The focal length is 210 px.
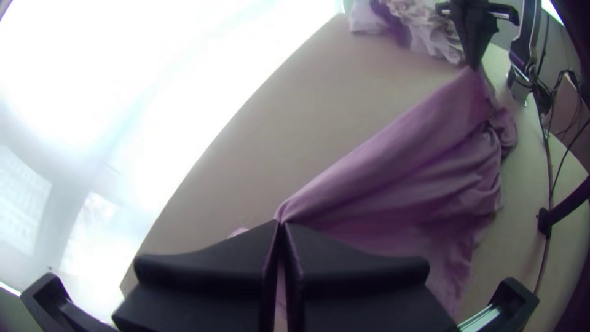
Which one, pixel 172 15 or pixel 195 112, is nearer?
pixel 172 15

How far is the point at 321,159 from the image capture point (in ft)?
1.188

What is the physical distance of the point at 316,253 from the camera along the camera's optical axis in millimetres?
57

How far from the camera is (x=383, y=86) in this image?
395 mm

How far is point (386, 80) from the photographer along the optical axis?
0.402 meters

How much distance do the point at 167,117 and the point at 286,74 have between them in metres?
0.347

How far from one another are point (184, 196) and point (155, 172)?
18.3 cm

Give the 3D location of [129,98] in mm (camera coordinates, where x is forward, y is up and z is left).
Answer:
(409, 178, 376)

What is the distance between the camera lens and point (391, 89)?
384 mm

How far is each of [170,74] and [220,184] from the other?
0.335 m

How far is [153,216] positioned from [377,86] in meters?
0.709

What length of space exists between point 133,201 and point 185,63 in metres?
0.417

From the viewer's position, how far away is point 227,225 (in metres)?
0.363

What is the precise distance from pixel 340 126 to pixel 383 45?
13.08 inches

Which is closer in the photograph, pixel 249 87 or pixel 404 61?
pixel 404 61

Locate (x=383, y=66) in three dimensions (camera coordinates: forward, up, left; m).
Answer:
(0.428, 0.253, -0.252)

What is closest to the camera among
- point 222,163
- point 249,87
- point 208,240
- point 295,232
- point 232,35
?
point 295,232

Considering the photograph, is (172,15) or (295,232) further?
(172,15)

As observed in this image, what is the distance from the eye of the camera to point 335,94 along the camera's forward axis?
43.0 cm

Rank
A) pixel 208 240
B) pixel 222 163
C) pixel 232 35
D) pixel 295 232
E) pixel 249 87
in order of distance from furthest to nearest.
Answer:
pixel 249 87 → pixel 232 35 → pixel 222 163 → pixel 208 240 → pixel 295 232

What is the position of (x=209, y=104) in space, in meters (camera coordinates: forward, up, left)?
(0.595, 0.199, 0.214)

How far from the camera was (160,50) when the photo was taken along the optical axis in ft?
1.369

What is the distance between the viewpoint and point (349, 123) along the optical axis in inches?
14.95
